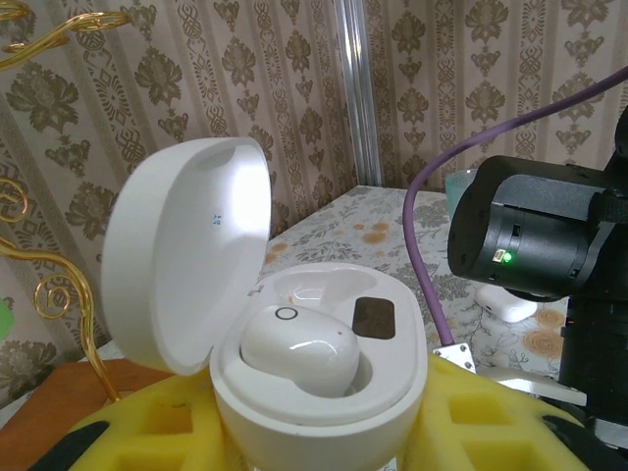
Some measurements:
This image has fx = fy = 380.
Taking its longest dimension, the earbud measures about 0.02 m.
